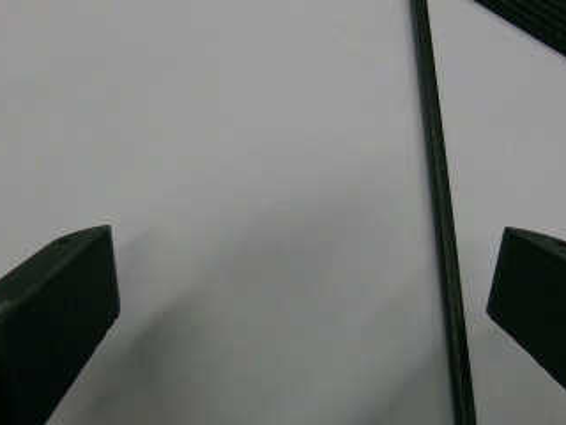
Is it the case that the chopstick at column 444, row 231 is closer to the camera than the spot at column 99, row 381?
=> no
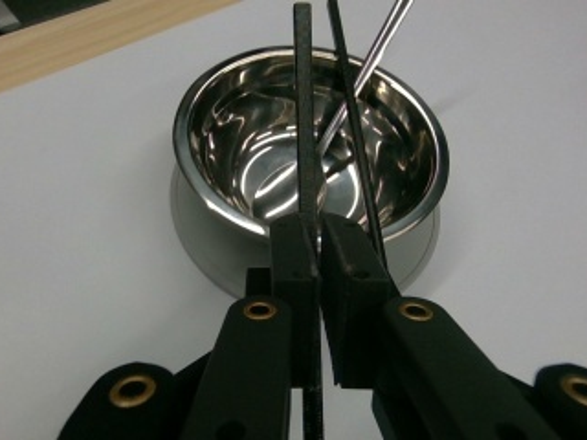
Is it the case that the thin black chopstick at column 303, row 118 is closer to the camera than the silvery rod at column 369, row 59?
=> yes
